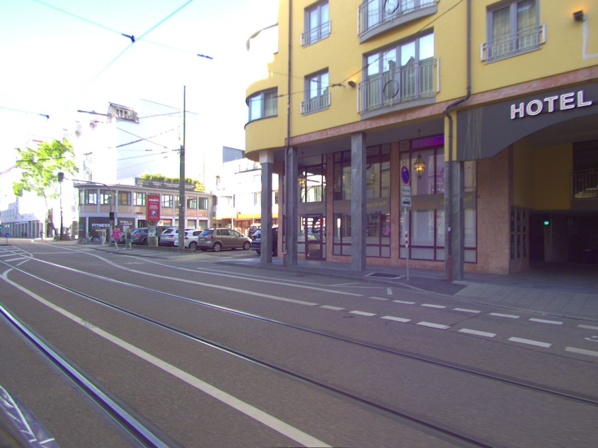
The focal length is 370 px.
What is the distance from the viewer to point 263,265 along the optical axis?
642 inches

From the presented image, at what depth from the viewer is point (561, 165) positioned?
14687 mm

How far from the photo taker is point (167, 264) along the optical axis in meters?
18.2

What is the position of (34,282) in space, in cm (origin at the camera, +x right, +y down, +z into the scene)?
(-776, 168, 1125)

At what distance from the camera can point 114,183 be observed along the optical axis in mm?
49697

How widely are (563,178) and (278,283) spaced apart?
12.3 metres

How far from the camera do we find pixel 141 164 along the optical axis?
2054 inches

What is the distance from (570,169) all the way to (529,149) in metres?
1.76

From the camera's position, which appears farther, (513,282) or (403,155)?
(403,155)

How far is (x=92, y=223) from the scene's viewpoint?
43.2 metres

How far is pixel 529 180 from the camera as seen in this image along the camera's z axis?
14.5 meters

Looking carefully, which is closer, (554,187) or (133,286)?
(133,286)

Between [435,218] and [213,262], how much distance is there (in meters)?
11.2

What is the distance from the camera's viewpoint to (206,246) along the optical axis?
2507 centimetres

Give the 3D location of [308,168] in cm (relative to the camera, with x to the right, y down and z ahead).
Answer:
(47, -270, 1860)

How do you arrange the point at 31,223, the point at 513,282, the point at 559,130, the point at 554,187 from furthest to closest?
1. the point at 31,223
2. the point at 554,187
3. the point at 559,130
4. the point at 513,282

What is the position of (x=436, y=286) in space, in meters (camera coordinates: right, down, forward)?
(3.84, 1.70, 10.24)

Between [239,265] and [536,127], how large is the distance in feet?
40.7

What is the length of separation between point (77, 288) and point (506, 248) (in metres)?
13.2

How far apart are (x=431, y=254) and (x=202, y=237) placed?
53.2ft

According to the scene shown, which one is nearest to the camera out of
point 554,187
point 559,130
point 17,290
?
point 17,290

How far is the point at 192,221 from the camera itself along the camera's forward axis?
51286 millimetres

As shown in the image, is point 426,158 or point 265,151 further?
point 265,151
